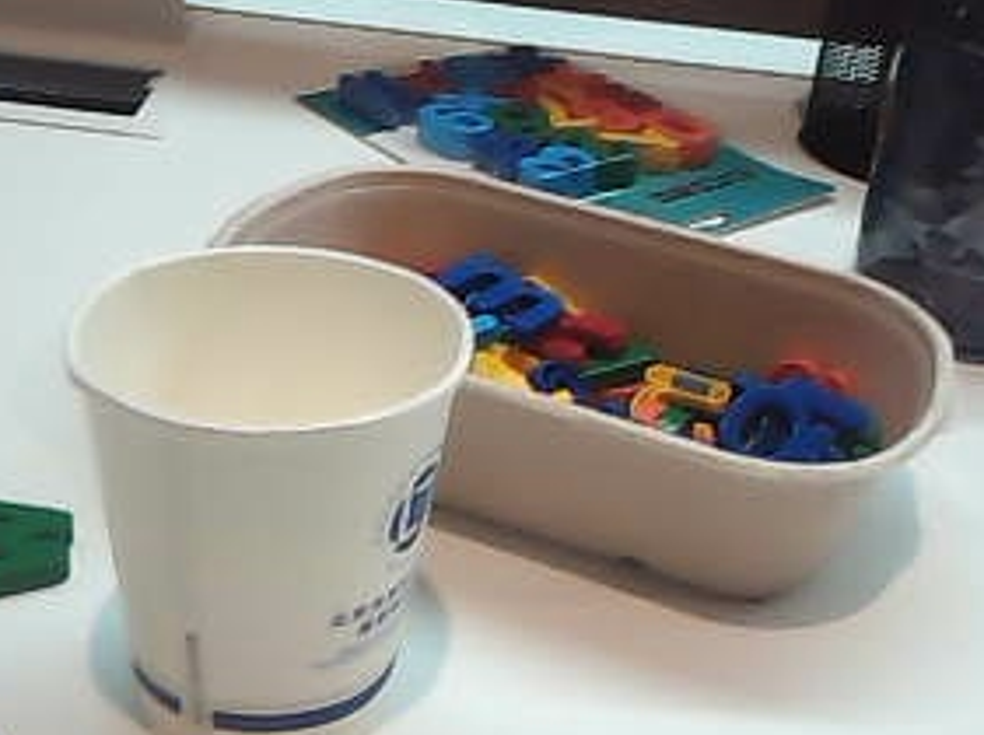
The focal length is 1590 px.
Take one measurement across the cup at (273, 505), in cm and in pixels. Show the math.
Actual size ≈ 5.8 cm
Endpoints: (106, 505), (428, 505)
Apparent size = 428 − 106 = 322 px
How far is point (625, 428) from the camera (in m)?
0.349
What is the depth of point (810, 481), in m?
0.345
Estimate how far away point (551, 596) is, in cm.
37.4
